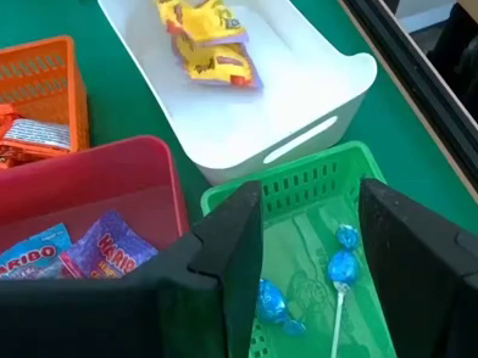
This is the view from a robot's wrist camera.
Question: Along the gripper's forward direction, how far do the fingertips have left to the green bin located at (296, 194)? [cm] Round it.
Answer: 15

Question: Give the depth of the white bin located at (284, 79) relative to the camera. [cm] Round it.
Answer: 34

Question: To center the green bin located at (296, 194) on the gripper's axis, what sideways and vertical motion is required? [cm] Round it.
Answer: right: 1 and down: 8

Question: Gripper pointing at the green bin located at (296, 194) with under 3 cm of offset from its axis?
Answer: No

